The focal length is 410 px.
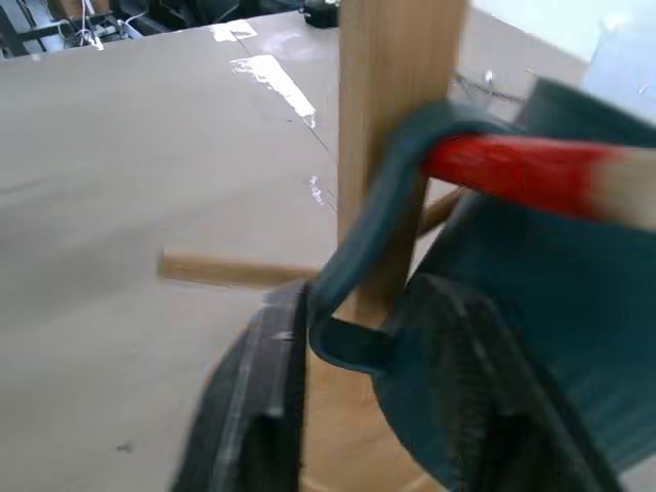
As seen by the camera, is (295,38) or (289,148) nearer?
(289,148)

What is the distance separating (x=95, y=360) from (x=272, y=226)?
148 mm

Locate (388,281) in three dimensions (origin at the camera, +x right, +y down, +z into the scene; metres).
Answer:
(0.020, 0.011, 0.120)

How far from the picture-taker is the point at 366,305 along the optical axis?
125mm

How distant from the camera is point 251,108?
44.9cm

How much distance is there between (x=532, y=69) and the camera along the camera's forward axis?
48.0cm

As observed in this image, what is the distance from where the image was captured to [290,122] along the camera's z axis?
1.397ft

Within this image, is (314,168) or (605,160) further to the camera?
(314,168)

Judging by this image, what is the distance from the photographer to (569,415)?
6.2 cm

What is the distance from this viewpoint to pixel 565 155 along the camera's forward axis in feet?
0.198

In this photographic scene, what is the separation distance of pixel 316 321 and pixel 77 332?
228mm

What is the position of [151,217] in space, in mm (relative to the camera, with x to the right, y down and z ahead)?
(-139, -23, 326)

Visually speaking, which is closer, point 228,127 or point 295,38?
point 228,127

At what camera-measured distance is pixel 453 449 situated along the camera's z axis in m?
0.073

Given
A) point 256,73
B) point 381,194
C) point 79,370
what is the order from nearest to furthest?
point 381,194 → point 79,370 → point 256,73

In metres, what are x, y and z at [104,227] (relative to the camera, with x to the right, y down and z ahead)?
(-0.175, -0.015, 0.321)

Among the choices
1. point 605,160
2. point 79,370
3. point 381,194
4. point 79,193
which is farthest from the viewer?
point 79,193

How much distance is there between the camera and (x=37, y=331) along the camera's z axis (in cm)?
25.8

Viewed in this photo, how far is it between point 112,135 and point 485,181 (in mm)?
436

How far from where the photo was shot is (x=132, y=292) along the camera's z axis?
0.275 m

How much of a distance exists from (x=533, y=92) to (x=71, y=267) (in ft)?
1.036

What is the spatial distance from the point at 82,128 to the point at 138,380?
313 millimetres

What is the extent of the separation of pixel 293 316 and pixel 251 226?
0.242 metres
